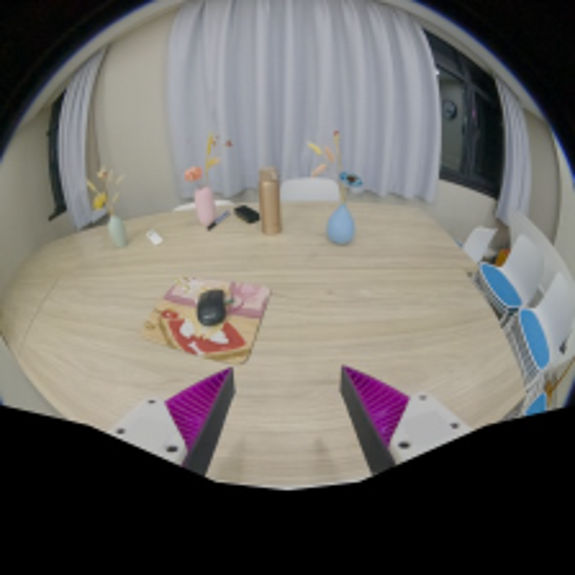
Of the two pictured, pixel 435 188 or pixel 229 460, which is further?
pixel 435 188

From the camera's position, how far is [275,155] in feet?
3.777

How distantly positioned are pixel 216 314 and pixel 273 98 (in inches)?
47.61

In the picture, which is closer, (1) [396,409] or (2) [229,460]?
(1) [396,409]

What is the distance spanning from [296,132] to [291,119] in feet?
0.295

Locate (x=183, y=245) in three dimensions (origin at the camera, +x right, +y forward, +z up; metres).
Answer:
(-0.347, 0.683, 0.138)

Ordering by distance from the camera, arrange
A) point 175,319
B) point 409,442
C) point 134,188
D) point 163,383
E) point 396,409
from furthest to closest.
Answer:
point 134,188 → point 175,319 → point 163,383 → point 396,409 → point 409,442

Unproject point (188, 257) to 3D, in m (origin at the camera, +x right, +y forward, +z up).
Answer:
(-0.297, 0.625, 0.086)

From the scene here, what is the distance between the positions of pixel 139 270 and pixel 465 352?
899mm

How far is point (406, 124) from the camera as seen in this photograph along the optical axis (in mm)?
955

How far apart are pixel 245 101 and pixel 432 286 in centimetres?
129.5

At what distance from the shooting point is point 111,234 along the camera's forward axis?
0.642m

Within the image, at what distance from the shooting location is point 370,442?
79 mm

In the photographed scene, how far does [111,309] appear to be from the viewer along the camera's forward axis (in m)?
0.457

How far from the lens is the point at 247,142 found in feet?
3.613

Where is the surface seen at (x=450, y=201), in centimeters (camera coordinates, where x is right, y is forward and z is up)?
(130.0, 134.0, 68.1)

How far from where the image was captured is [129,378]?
0.325 m

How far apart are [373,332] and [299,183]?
3.448ft

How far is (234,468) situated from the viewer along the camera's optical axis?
233 mm

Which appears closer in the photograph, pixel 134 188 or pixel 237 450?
pixel 237 450

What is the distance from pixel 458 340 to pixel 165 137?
1683 millimetres

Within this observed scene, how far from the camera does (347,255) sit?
0.627 m

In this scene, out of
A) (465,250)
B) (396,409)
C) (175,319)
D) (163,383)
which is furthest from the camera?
(465,250)
